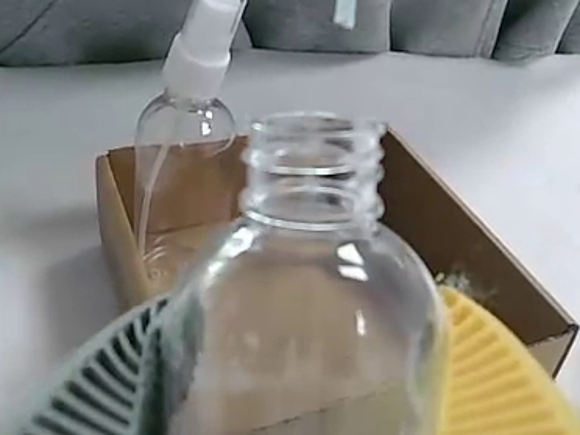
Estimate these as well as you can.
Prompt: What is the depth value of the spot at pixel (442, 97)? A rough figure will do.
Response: Roughly 48 centimeters from the viewpoint.

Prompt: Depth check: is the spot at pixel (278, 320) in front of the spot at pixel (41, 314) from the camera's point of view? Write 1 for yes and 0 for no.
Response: 1

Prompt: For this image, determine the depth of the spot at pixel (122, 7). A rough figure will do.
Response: I'd estimate 43 centimeters.

